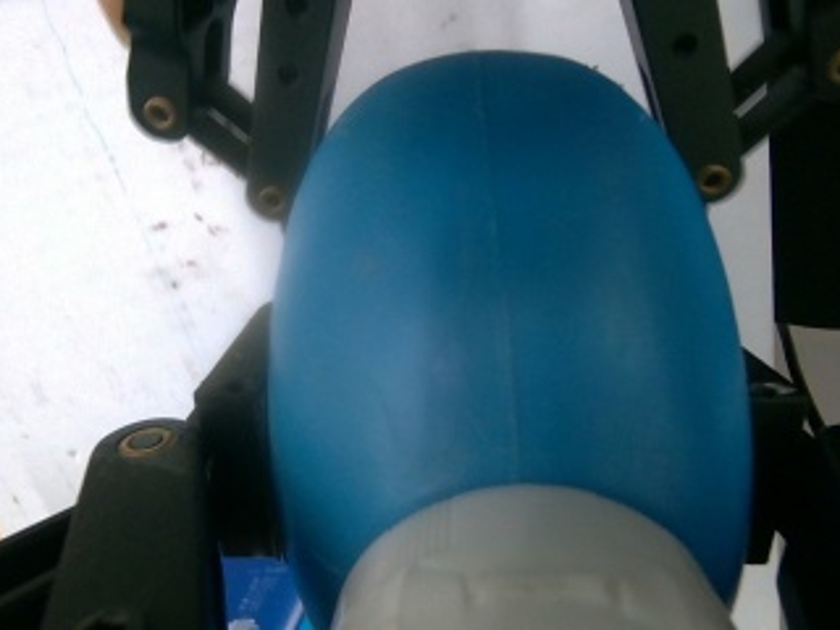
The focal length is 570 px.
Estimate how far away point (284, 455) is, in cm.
7.2
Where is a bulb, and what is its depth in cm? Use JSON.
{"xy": [502, 342], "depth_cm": 6.4}
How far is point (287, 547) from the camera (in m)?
0.077
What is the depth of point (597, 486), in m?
0.062
